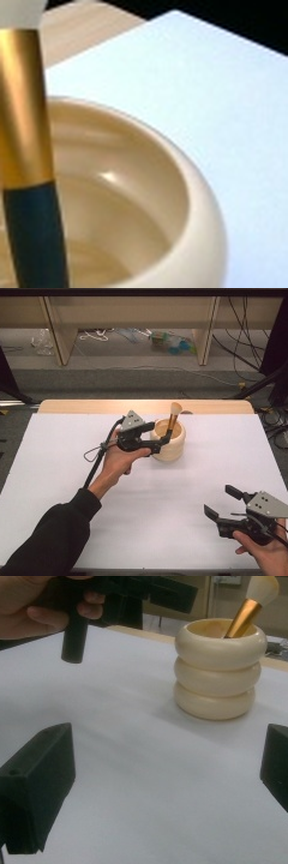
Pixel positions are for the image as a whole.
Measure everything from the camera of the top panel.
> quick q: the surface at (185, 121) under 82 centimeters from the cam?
yep
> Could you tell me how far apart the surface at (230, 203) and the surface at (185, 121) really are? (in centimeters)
7.8 centimeters
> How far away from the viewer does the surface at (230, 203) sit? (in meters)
0.319 meters
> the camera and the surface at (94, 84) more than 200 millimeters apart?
yep
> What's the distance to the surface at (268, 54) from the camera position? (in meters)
0.480 meters
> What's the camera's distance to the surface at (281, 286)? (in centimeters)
27.8 centimeters
